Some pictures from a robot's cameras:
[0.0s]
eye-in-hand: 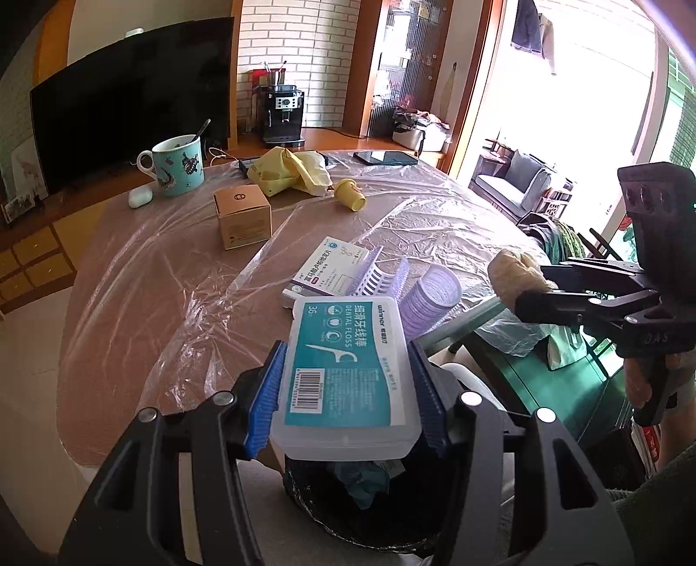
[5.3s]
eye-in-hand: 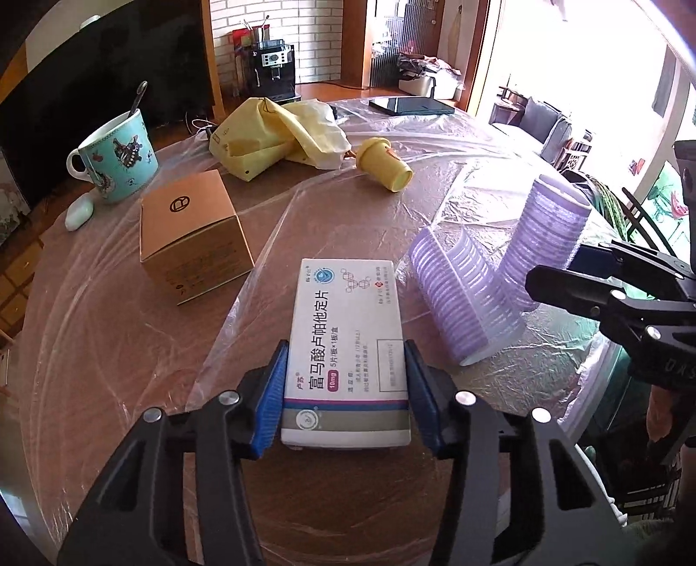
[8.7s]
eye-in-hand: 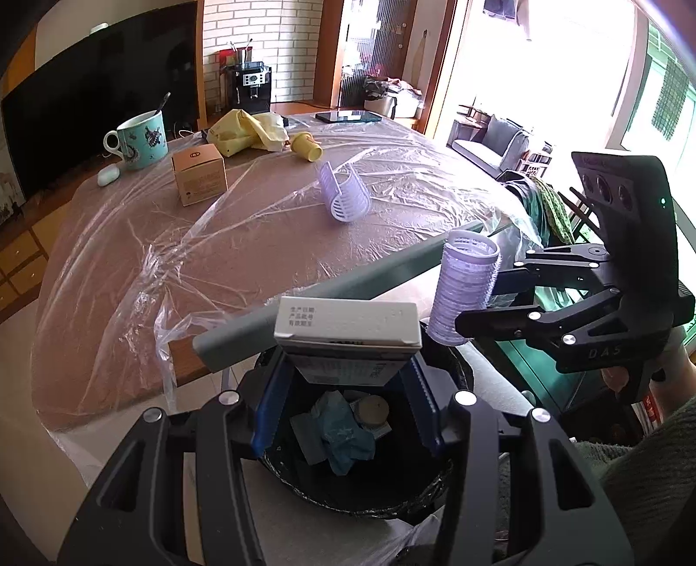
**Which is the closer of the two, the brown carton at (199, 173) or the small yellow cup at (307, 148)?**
the brown carton

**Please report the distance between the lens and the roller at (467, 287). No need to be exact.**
140 millimetres

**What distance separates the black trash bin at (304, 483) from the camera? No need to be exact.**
202 millimetres

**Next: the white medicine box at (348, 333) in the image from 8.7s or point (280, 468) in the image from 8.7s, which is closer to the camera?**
the white medicine box at (348, 333) in the image from 8.7s

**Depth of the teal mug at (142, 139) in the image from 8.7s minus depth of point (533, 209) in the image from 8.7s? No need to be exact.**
-502 millimetres

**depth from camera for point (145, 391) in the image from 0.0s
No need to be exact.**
151 millimetres

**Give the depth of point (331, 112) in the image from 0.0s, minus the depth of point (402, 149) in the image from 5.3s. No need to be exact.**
1425 millimetres

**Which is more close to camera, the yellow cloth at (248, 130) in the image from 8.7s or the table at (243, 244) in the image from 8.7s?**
the table

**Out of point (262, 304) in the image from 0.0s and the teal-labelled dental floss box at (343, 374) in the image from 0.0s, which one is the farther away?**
point (262, 304) in the image from 0.0s

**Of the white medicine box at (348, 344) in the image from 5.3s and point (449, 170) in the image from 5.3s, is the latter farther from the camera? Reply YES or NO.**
YES

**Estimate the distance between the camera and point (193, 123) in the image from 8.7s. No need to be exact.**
1086 millimetres

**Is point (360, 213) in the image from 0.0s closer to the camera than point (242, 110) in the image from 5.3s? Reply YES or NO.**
NO

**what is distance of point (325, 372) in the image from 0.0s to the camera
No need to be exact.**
101 millimetres

